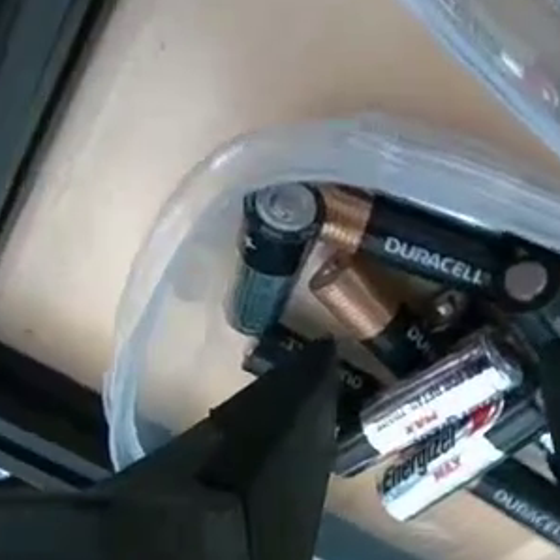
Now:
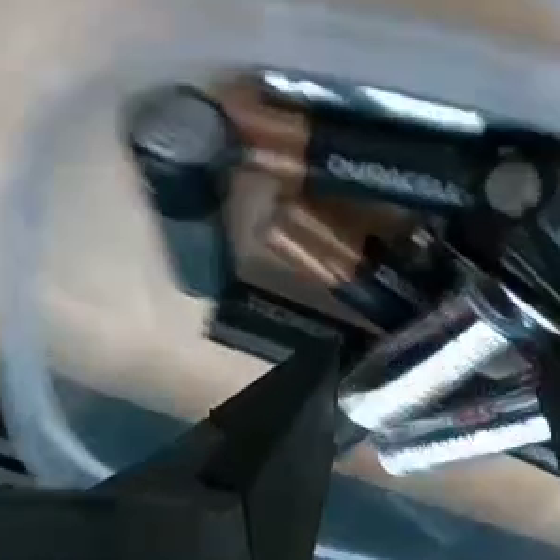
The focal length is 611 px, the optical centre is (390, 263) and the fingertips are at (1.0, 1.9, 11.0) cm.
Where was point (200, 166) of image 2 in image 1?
[294, 234]
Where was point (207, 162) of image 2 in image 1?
[299, 232]
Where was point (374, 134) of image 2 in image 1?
[426, 227]
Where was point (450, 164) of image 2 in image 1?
[480, 257]
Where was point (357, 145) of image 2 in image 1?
[412, 233]
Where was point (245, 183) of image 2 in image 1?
[316, 251]
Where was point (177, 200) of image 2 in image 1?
[268, 259]
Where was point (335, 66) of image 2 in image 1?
[416, 190]
